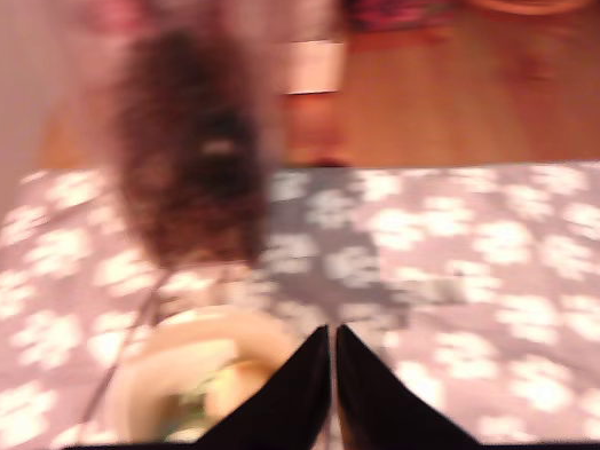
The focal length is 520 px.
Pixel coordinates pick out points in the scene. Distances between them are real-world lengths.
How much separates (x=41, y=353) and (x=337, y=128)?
25.9 cm

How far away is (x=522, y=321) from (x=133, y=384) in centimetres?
23.5

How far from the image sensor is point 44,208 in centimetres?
35.3

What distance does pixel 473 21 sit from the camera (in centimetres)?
49.6

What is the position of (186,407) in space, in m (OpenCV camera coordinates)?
(-0.062, 0.099, 0.282)

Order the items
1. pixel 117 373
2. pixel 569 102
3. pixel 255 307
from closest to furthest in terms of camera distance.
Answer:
pixel 117 373 < pixel 255 307 < pixel 569 102

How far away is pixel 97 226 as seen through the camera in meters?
0.35

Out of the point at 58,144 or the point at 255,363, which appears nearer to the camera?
the point at 255,363

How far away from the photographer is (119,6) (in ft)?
0.79

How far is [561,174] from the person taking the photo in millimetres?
392

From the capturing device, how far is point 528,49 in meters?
0.48

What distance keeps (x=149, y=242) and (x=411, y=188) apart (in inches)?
7.44

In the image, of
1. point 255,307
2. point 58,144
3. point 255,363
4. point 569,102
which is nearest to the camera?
point 255,363

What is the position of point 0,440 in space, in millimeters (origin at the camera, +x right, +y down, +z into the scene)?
(-157, 113, 275)

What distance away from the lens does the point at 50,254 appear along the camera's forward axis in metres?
0.33

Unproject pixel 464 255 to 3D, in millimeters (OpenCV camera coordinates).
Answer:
(111, 21, 348)

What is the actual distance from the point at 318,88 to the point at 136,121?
0.744 ft

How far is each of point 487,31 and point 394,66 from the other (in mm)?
108

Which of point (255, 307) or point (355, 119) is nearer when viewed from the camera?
point (255, 307)

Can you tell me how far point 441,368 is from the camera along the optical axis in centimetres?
30.3

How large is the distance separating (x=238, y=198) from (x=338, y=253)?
0.305 ft

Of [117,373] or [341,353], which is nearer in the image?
[341,353]

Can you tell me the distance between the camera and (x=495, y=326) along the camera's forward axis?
0.32m
